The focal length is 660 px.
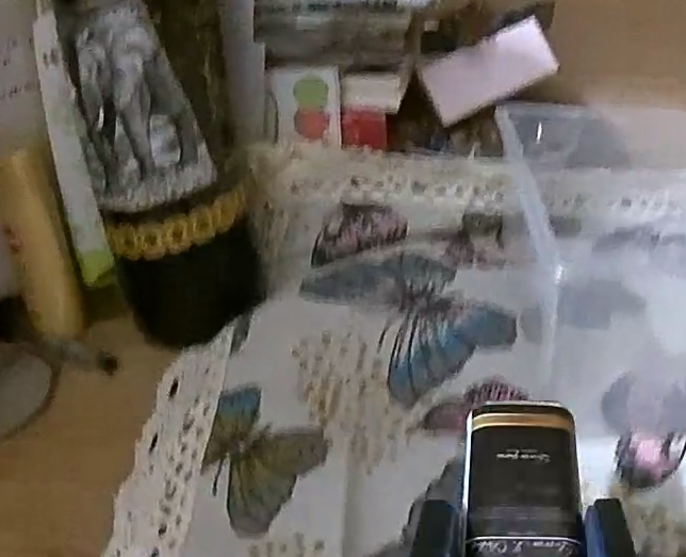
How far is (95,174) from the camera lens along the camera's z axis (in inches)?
10.27

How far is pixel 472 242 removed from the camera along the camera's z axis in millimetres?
336

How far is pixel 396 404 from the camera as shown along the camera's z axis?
0.242 metres

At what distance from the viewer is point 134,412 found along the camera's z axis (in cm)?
26.8

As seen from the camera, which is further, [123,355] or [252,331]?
[123,355]

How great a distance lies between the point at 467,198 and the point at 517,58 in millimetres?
85

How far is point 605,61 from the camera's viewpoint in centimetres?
40.2

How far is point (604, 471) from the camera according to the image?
200 mm

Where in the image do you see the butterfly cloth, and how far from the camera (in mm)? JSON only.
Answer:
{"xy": [356, 350], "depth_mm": 268}

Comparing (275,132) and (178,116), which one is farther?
(275,132)

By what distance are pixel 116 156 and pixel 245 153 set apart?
7.1 centimetres

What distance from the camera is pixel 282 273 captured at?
333 millimetres

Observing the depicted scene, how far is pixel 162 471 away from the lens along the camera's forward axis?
0.228 meters

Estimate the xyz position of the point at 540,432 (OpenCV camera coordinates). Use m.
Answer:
(0.037, 0.029, 0.117)

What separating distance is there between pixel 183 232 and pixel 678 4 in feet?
1.131

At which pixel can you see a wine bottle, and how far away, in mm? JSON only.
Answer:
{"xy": [143, 63], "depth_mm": 233}

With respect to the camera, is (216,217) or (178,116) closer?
(178,116)

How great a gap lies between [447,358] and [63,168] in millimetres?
203

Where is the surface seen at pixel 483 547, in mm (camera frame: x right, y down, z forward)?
(21, 44, 98)
